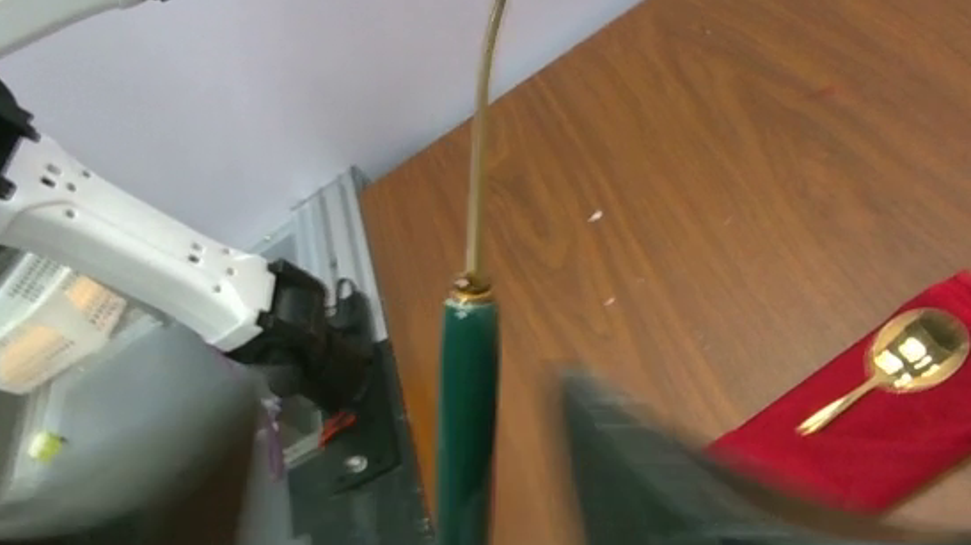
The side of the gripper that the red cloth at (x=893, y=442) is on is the right.
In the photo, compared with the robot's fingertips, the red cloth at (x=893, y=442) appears lower.
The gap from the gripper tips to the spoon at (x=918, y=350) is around 0.365 metres.
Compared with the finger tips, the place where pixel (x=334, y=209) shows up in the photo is higher.
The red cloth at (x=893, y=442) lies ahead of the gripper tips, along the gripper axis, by 0.096 metres.
